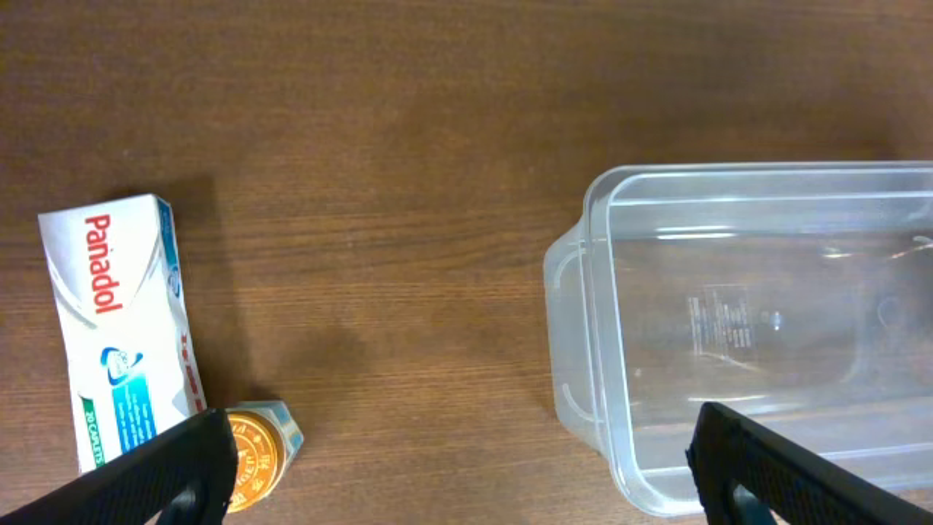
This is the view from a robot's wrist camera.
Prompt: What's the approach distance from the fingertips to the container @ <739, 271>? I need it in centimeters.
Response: 19.6 centimeters

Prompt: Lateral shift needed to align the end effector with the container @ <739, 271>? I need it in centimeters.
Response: right: 17.3 centimeters

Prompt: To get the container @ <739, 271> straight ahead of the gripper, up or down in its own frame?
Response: down

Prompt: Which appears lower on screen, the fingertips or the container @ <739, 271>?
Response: the fingertips

